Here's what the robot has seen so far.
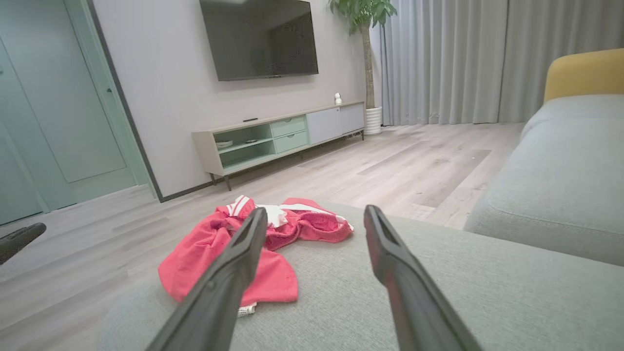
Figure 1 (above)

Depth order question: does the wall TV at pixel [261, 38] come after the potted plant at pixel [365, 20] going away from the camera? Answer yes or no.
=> no
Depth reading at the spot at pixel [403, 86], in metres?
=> 3.61 m
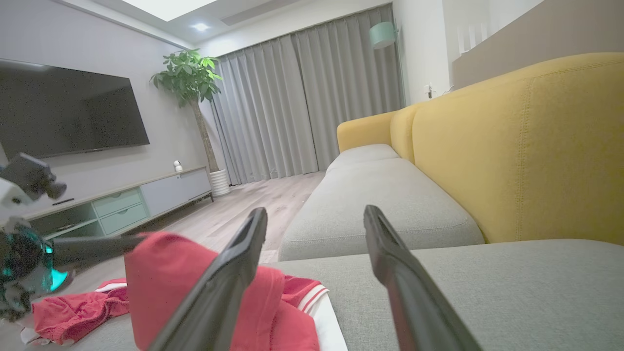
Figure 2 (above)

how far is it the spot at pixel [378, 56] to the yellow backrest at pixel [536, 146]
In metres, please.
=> 3.49 m
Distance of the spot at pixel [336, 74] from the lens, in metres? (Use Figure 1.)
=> 3.12 m
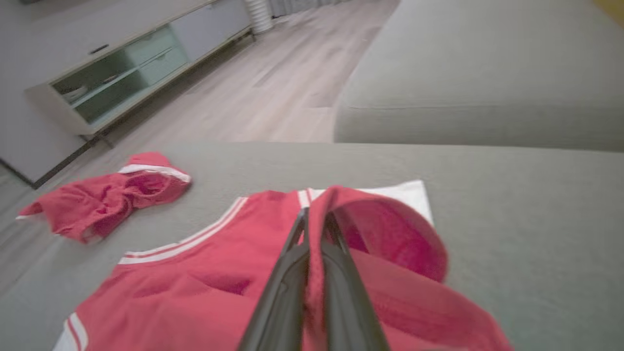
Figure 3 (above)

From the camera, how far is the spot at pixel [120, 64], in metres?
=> 1.69 m
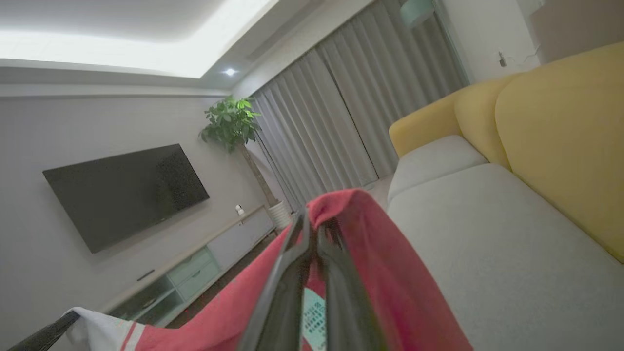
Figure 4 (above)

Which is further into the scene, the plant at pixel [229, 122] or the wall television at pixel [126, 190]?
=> the plant
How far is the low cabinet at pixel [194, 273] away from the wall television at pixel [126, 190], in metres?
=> 0.97 m
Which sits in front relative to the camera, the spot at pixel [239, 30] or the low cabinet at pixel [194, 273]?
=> the low cabinet at pixel [194, 273]
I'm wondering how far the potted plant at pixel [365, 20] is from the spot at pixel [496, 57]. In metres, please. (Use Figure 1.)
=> 1.64 m
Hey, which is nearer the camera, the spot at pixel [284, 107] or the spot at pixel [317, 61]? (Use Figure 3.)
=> the spot at pixel [284, 107]
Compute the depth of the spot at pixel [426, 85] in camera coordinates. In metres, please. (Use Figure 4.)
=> 2.99 m
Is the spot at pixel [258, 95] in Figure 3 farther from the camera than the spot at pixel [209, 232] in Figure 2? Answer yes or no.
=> no
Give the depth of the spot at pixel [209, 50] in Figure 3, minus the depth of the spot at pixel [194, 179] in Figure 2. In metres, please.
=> -0.73 m
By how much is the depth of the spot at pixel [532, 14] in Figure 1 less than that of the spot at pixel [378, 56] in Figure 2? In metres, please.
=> 0.95 m
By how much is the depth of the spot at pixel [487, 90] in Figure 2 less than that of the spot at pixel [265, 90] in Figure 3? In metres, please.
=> 0.98 m
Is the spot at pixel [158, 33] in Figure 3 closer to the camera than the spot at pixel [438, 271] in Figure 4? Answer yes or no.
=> no
